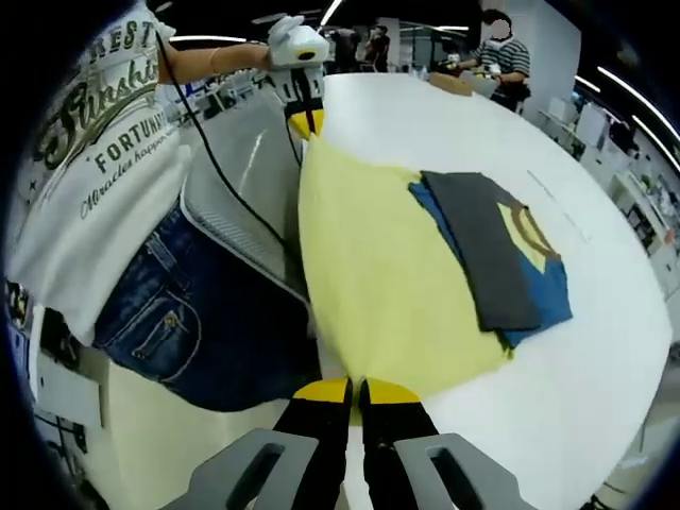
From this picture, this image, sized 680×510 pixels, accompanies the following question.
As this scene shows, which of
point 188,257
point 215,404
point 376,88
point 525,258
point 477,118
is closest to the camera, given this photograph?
point 188,257

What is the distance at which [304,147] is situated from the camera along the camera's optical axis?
472mm

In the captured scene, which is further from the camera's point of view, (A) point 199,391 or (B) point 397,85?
(B) point 397,85

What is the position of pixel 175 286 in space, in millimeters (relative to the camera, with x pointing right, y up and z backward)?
(-145, -11, -146)

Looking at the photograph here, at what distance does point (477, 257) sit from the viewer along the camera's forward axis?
262mm

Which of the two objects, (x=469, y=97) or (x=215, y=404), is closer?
(x=215, y=404)

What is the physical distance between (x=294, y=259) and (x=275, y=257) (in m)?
0.042

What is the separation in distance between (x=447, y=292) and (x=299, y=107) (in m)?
0.319

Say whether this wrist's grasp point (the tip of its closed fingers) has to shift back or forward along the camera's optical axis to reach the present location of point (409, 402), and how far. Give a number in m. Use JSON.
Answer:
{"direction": "back", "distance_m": 0.047}

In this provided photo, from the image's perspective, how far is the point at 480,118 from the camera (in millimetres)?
617

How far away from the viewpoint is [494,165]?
15.72 inches

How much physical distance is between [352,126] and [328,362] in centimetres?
57.4

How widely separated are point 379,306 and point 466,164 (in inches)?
15.20

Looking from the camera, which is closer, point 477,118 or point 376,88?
point 477,118

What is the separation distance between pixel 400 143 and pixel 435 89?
87.5 centimetres

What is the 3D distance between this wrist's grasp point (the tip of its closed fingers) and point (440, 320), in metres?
0.126

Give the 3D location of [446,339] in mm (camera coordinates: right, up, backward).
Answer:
(99, -69, -213)

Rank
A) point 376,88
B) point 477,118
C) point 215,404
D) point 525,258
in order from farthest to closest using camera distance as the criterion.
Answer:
point 376,88 → point 477,118 → point 525,258 → point 215,404

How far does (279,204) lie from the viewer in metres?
0.300

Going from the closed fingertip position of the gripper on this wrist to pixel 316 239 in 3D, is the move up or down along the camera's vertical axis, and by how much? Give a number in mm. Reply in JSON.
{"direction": "up", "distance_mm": 81}

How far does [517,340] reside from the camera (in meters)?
0.199

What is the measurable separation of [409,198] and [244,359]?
31.6 centimetres

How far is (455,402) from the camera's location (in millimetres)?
184

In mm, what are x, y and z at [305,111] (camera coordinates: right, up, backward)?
(-66, 234, -261)

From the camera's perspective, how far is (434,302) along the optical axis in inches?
9.21

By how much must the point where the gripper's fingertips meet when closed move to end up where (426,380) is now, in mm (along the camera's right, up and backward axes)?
(63, -51, -68)

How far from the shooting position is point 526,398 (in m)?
0.168
